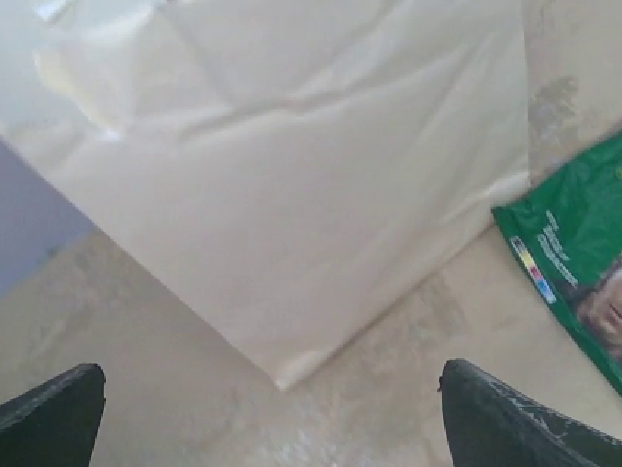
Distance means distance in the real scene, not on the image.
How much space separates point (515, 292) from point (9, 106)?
1.197 feet

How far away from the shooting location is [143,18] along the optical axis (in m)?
0.211

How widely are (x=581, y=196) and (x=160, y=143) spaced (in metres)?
0.340

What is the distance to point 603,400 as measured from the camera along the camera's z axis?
0.398 m

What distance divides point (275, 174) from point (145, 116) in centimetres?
6.8

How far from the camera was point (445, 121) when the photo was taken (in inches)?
12.84

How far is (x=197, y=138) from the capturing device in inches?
9.81

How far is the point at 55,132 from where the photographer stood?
0.781 feet

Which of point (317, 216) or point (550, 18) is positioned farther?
point (550, 18)

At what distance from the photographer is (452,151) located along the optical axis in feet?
1.156

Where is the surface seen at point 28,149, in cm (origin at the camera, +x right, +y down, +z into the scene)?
(-11.8, -3.5, 24.0)

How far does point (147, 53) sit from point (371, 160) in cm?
13.2

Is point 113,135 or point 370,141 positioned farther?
point 370,141

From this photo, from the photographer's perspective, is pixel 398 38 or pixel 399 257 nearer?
pixel 398 38

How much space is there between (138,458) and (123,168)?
297mm

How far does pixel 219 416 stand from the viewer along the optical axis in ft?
1.480

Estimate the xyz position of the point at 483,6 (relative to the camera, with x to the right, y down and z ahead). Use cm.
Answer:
(8.5, -11.2, 29.2)

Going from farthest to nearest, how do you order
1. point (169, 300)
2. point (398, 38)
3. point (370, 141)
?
point (169, 300), point (370, 141), point (398, 38)

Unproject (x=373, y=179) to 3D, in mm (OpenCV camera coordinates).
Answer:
(34, -29, 319)

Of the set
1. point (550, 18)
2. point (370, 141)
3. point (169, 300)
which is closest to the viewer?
point (370, 141)

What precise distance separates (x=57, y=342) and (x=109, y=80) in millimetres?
363

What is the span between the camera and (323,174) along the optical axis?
0.293 m

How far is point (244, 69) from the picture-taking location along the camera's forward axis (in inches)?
9.15
